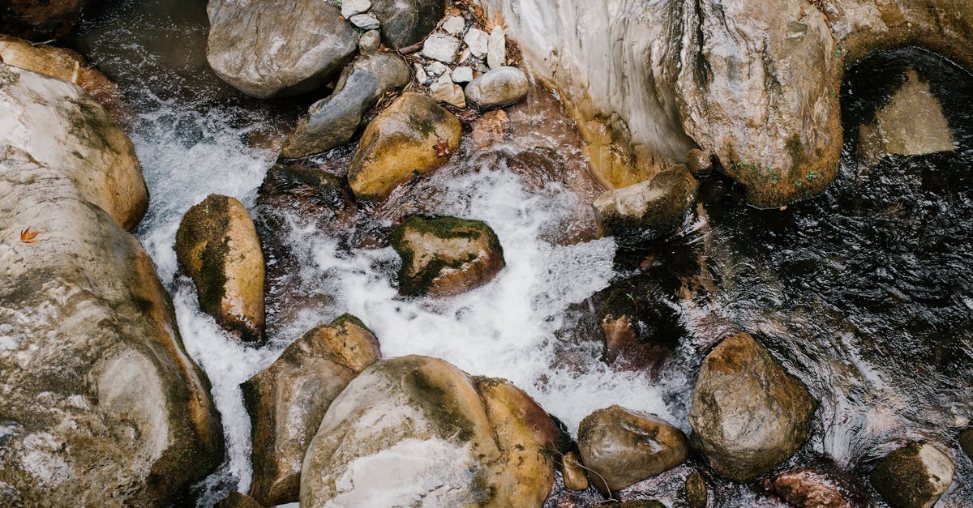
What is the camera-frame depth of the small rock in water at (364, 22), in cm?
685.2
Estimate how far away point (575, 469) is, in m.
4.598
